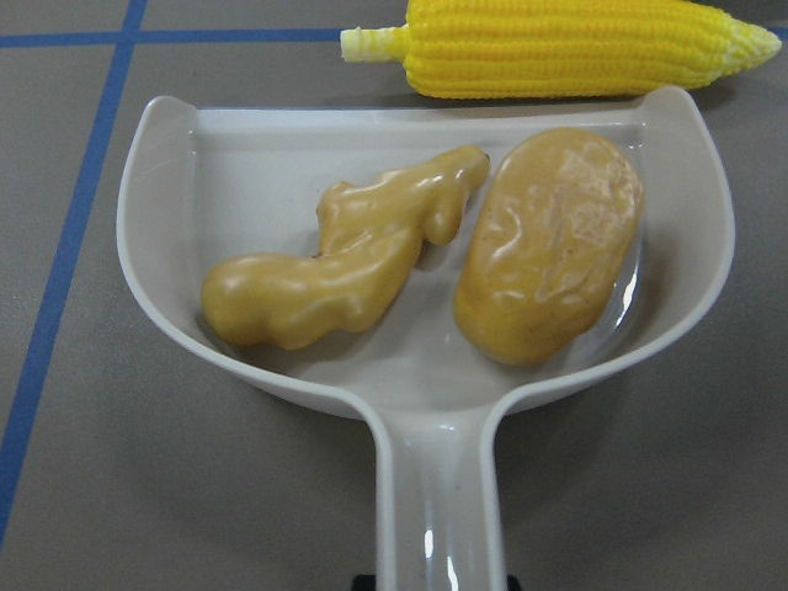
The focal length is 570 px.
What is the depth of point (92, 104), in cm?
29.1
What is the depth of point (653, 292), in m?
0.229
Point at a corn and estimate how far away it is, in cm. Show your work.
Position in the image: (461, 48)
Opposite edges: (342, 49), (778, 49)
Size in pixels = 778 - 342 = 436 px
True size: about 20.9 cm
Distance from the camera = focal length * true size / size in pixels = 570 * 20.9 / 436 = 27.3 cm
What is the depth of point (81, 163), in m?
0.274
